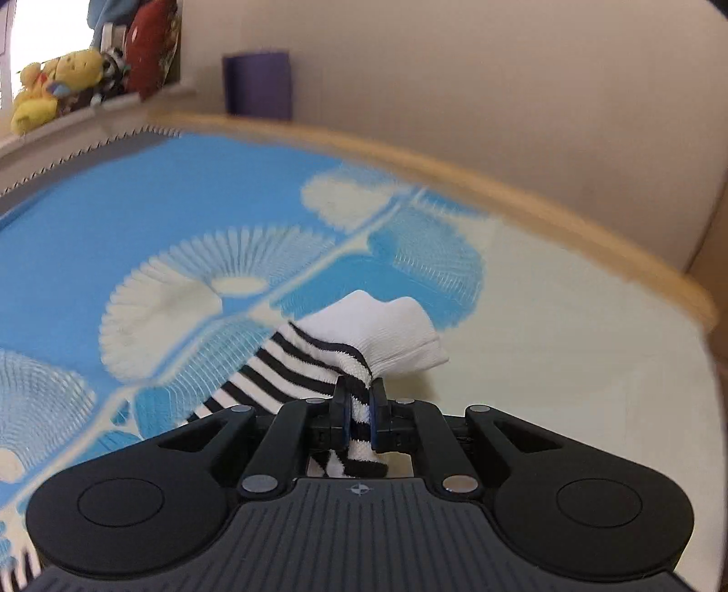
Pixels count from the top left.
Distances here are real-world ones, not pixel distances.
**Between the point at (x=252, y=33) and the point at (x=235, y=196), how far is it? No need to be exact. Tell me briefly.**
Straight line: 880 mm.

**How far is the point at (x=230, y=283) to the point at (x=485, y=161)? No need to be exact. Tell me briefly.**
Estimated: 715 mm.

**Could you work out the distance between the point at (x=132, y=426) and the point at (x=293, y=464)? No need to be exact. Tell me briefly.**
Straight line: 191 mm.

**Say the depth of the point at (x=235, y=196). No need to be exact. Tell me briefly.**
Close to 445 mm.

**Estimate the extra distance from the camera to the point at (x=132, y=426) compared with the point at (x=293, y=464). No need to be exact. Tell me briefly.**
Around 117 mm deeper.

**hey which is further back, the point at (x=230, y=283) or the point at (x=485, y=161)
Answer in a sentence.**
I'd go with the point at (x=485, y=161).

